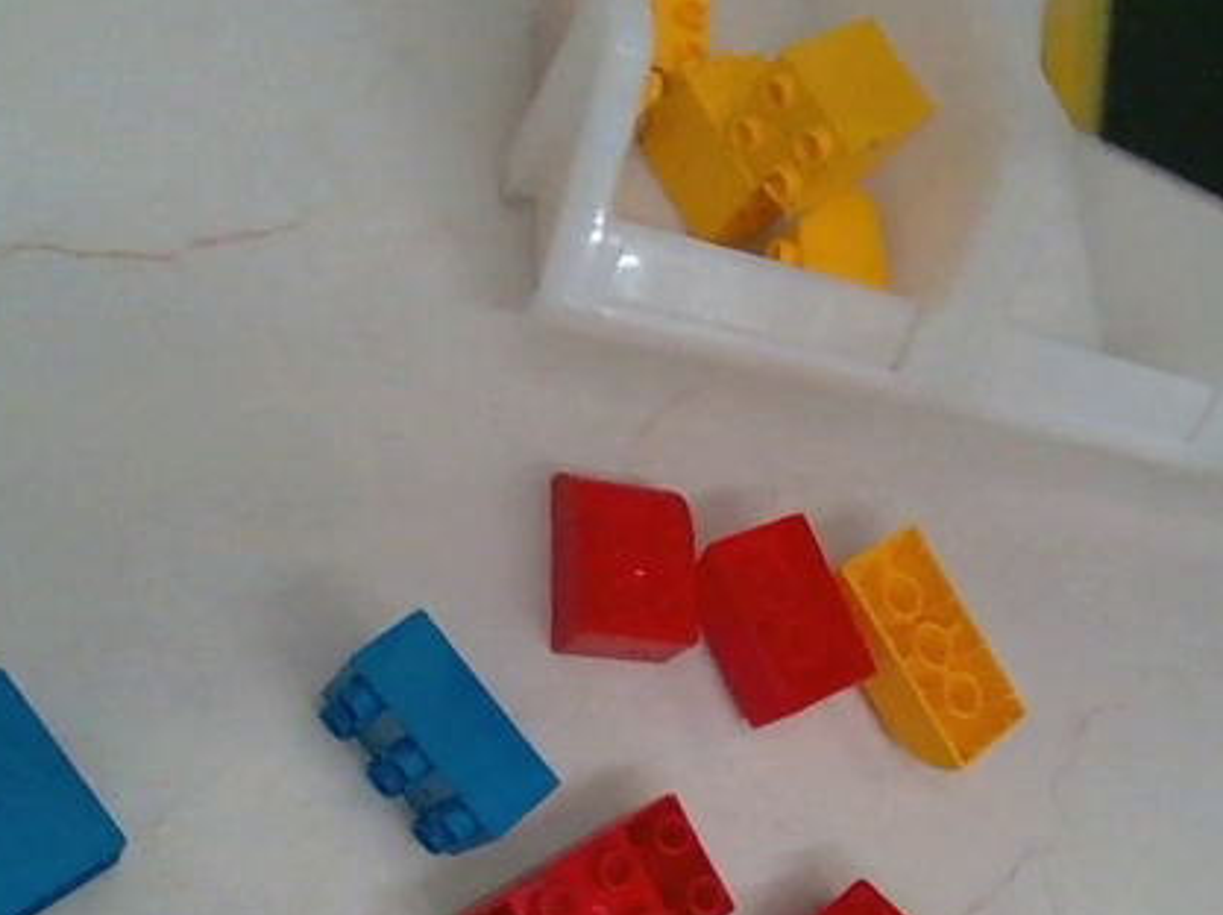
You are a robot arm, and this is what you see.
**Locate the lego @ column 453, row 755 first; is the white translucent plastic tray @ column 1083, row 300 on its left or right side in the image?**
Right.

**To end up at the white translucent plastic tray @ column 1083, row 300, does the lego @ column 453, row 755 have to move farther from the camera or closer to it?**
Farther.

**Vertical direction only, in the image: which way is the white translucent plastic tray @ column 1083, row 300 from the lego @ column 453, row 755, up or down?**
Up.

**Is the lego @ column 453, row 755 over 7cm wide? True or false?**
False.

